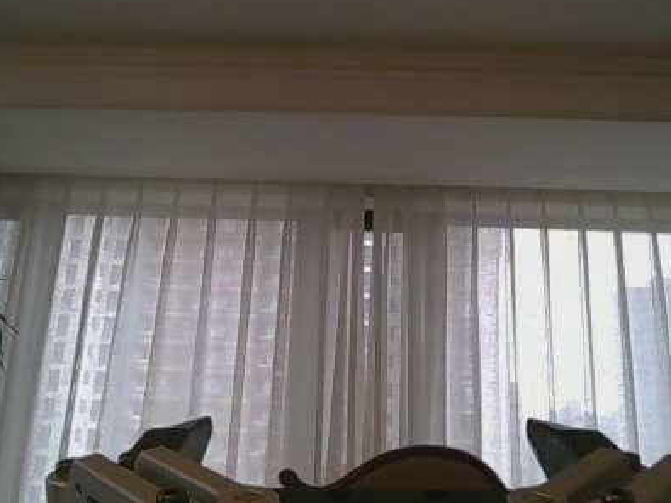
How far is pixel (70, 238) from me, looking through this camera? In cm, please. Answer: Somewhere near 328.5 cm.
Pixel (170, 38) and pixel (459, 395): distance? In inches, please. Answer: Approximately 76.2 in.
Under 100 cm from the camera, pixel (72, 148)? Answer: no
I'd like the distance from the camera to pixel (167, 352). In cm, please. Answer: Estimated at 308.4 cm.
